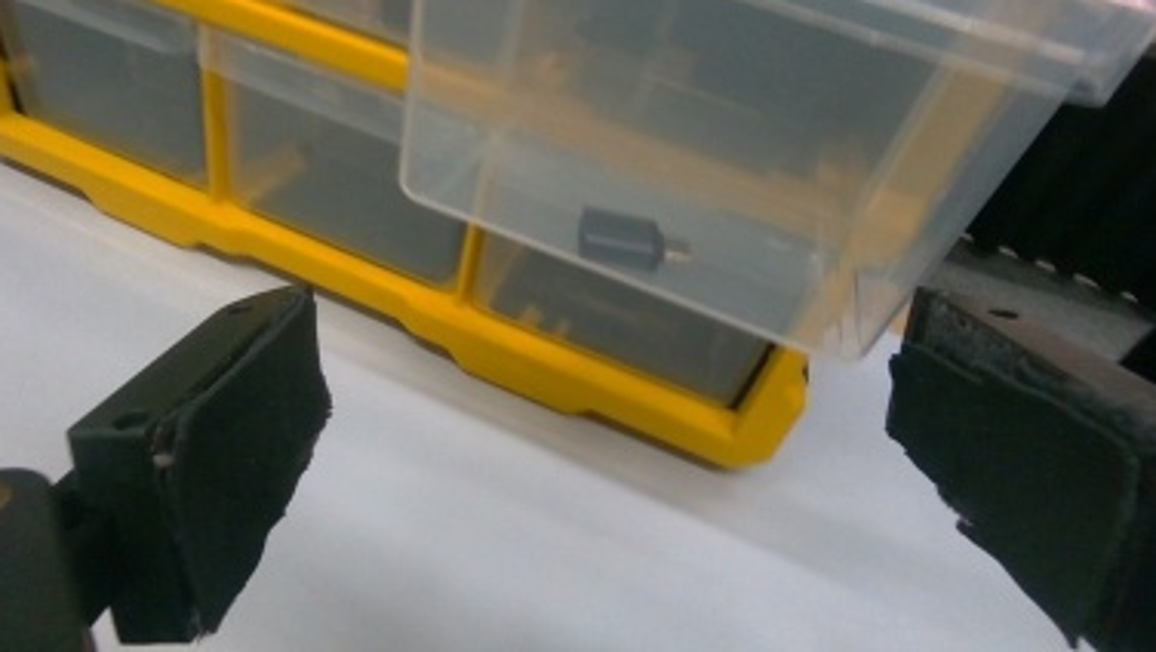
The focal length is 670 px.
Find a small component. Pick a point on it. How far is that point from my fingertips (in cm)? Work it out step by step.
Where the fingertips would meet: at (589, 321), depth ≈ 11.2 cm
Small component: at (622, 241), depth ≈ 15.3 cm
Forward = object depth - fingertip depth = 15.3 - 11.2 = 4.1 cm
Right of the fingertips ≈ 1.1 cm
Down from the fingertips ≈ -1.6 cm
Total distance = sqrt(forward^2 + right^2 + down^2) = sqrt(4.1^2 + 1.1^2 + (-1.6)^2) = 4.5 cm
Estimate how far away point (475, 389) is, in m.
0.278
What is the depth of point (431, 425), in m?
0.258
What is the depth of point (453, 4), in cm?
13.7
